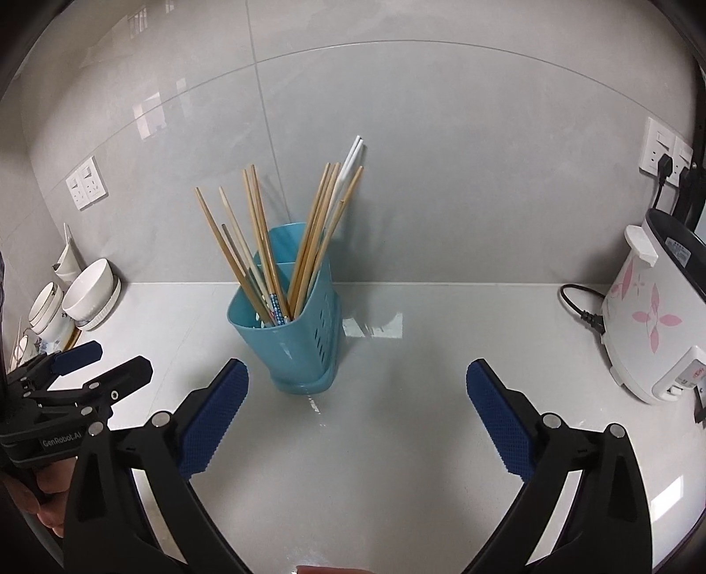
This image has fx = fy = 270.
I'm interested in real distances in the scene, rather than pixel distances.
Find the distance between pixel <327, 393> and pixel <274, 481>.

The real-world distance between pixel <327, 393> and pixel <274, 481> is approximately 124 millimetres.

Please tell me the depth of pixel <529, 145> as seen from the camera.

Looking through the camera, pixel <529, 145> is about 240 millimetres away.

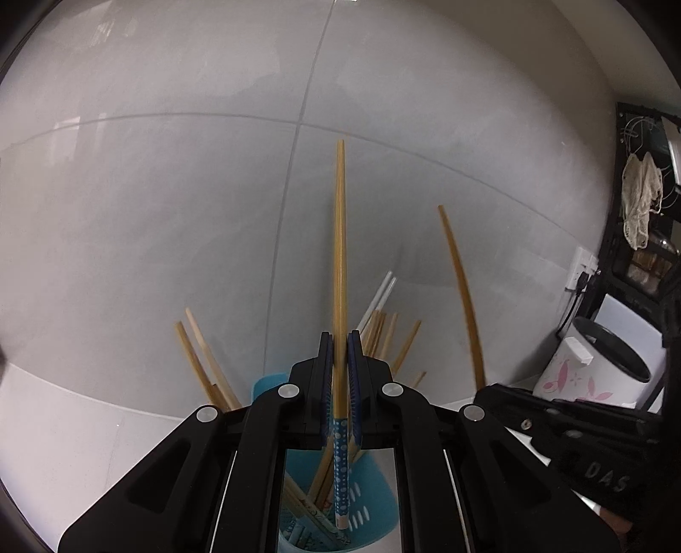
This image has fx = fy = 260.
Find the distance between pixel <318, 144> and pixel <293, 200>.

The real-world distance between pixel <318, 144> and pixel <293, 200> is approximately 48 millimetres.

Please tell me the depth of pixel <318, 144> as seen from the camera.

Looking through the camera, pixel <318, 144> is about 180 millimetres away.

